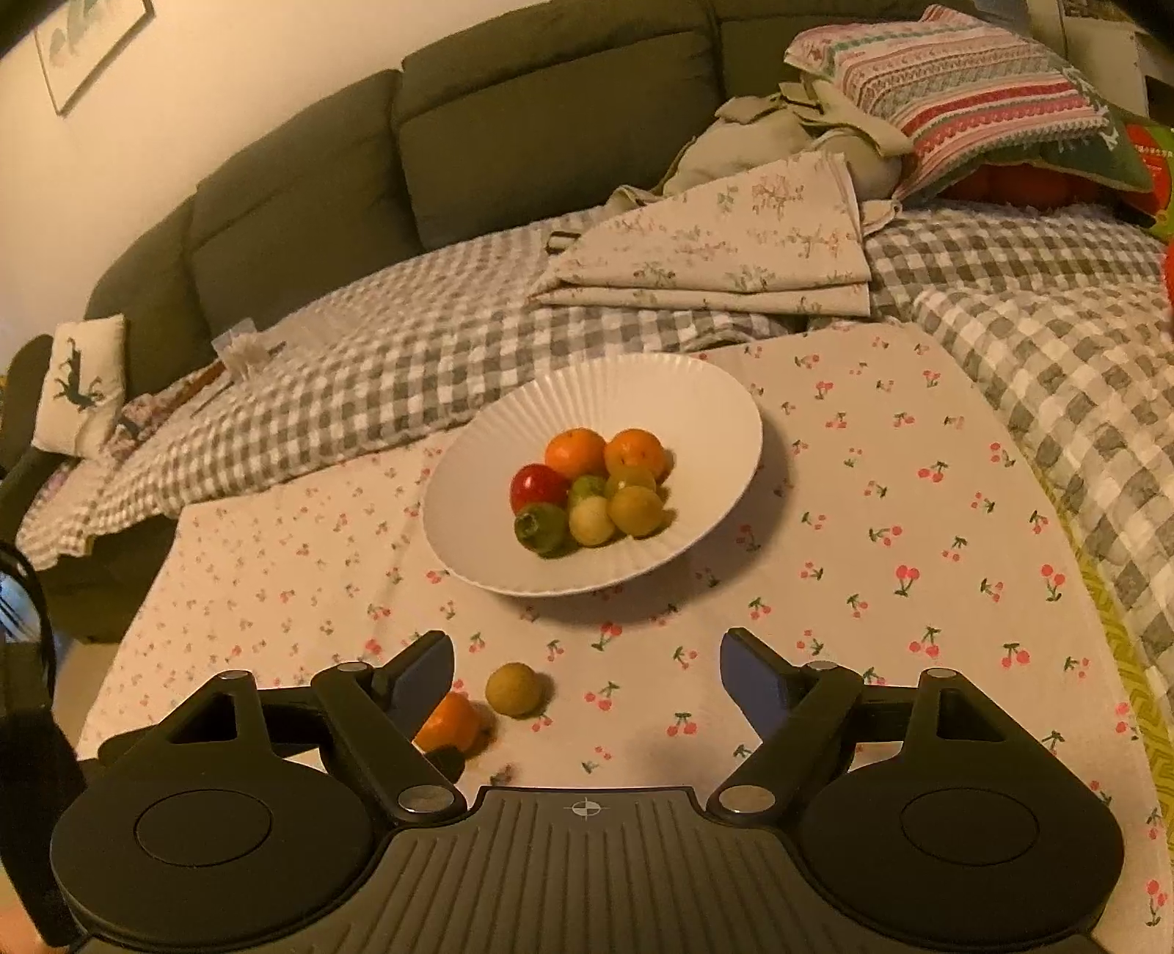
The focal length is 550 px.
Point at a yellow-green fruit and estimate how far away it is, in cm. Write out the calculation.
Location: (515, 687)
Endpoints: (494, 671), (533, 710)
Size in pixels = sqrt((533 - 494)^2 + (710 - 671)^2) = 55 px
Actual size ≈ 2.7 cm
Distance from the camera = focal length * actual size / size in pixels = 550 * 2.7 / 55 = 27.0 cm
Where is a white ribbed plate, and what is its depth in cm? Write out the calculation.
Location: (698, 409)
Endpoints: (429, 542), (756, 407)
Size in pixels = sqrt((756 - 429)^2 + (542 - 407)^2) = 354 px
Actual size ≈ 20.9 cm
Distance from the camera = focal length * actual size / size in pixels = 550 * 20.9 / 354 = 32.5 cm
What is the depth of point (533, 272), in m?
0.58
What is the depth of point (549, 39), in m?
0.67
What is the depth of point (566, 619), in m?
0.29
